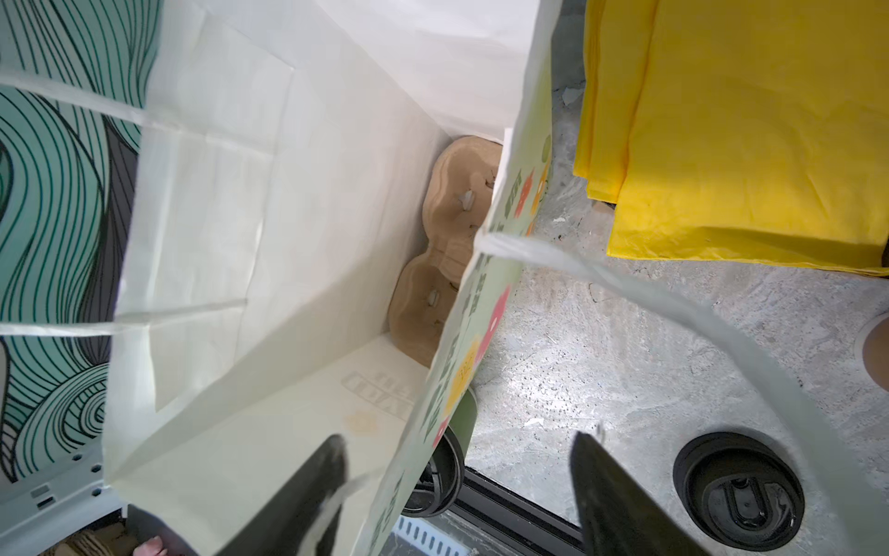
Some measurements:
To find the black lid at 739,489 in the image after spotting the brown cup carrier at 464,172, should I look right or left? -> Right.
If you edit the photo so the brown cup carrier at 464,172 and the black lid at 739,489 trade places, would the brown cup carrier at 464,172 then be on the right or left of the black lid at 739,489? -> Right.
